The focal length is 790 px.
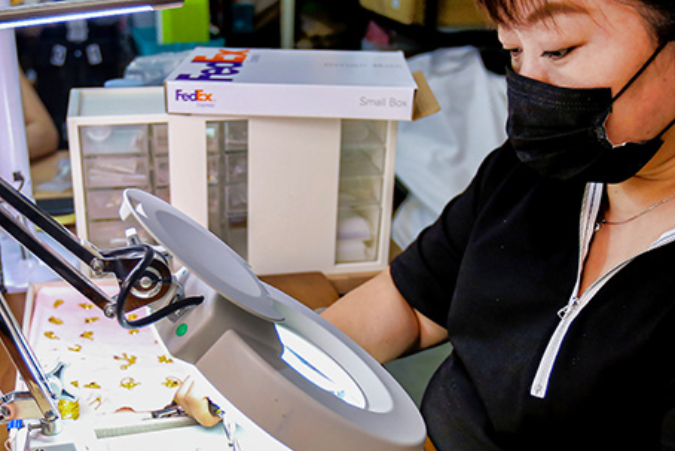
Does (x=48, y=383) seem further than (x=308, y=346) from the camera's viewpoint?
Yes

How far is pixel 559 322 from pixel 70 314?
29.5 inches

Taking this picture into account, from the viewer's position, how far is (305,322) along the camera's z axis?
1.93 feet

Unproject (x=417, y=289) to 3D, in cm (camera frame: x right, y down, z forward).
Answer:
(12, 10, 122)

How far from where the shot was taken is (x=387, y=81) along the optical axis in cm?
141

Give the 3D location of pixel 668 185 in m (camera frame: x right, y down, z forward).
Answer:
(0.36, -0.04, 0.91)

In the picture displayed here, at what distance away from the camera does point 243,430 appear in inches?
35.1

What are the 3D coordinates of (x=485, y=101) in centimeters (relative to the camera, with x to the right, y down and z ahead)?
(41, -34, 228)

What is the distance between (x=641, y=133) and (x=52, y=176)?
5.15 ft

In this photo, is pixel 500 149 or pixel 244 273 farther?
pixel 500 149

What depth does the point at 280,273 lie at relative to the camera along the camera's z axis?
1488 mm

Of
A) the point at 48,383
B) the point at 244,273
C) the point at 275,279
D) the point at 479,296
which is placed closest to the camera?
the point at 244,273

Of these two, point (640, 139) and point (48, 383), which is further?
point (640, 139)

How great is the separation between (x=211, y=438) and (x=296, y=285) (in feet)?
1.90

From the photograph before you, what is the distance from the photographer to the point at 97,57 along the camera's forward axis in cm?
290

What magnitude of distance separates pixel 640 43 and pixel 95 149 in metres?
0.92

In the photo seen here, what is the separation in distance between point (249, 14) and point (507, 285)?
12.7ft

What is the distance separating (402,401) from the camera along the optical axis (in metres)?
0.57

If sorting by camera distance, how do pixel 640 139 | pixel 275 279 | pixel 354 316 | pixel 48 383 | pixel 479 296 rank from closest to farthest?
1. pixel 48 383
2. pixel 640 139
3. pixel 479 296
4. pixel 354 316
5. pixel 275 279

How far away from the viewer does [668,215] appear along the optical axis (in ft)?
2.90

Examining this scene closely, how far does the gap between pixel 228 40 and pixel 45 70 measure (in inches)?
62.2

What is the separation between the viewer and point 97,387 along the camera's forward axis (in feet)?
3.40

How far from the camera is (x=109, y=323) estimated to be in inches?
47.7
